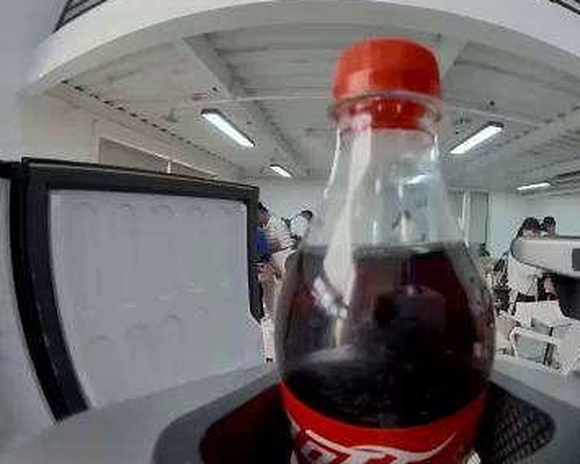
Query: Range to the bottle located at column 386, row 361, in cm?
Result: 5.3
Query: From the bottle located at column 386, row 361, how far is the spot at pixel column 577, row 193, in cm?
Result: 557.7
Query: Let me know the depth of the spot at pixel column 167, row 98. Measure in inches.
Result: 109.3
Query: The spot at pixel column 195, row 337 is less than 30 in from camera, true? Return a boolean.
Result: true
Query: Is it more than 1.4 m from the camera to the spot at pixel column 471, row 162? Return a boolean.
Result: true
